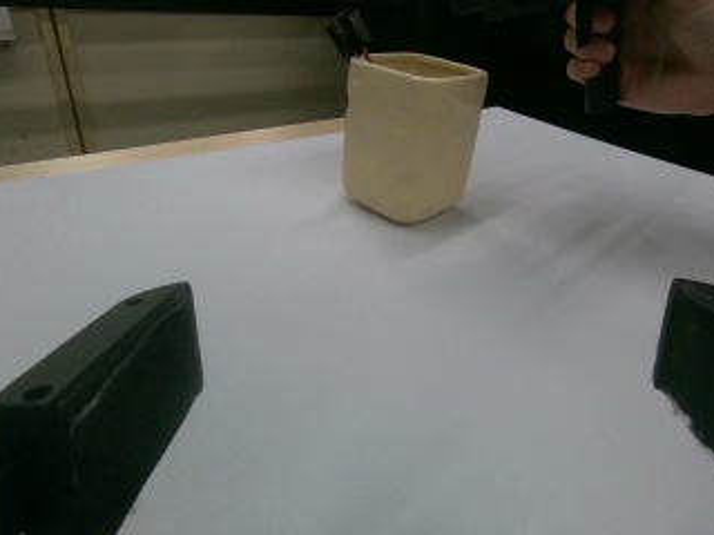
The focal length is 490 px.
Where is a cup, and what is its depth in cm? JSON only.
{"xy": [416, 94], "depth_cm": 31.6}
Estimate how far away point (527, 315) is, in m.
0.293
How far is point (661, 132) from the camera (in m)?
0.981
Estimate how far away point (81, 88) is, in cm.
131.1
